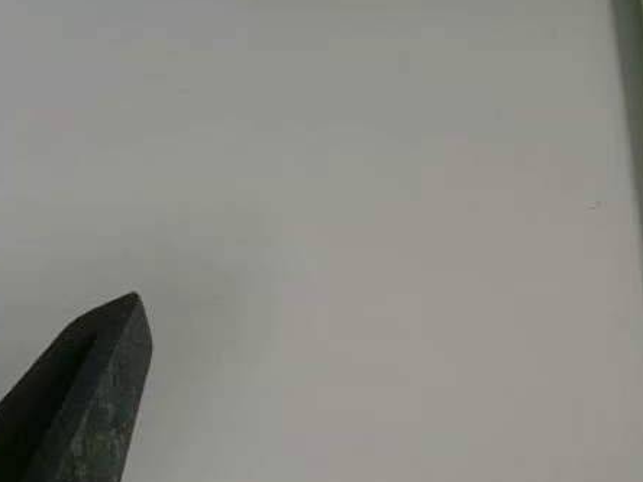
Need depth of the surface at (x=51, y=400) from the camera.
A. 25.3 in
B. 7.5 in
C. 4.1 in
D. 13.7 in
C
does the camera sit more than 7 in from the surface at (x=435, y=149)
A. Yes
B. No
A
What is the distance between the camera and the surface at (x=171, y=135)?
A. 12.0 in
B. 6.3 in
A
